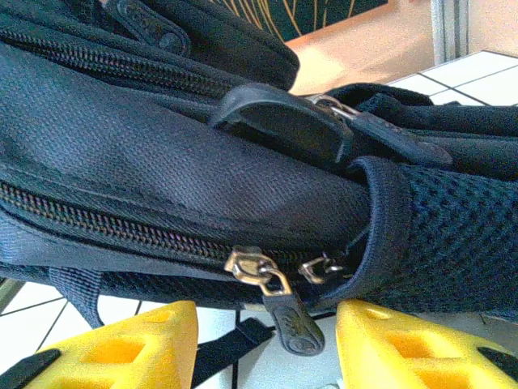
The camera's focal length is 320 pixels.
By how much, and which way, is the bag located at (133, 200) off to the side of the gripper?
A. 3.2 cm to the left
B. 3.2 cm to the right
A
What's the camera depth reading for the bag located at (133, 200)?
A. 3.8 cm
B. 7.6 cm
B
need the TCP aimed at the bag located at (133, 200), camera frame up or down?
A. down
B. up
B
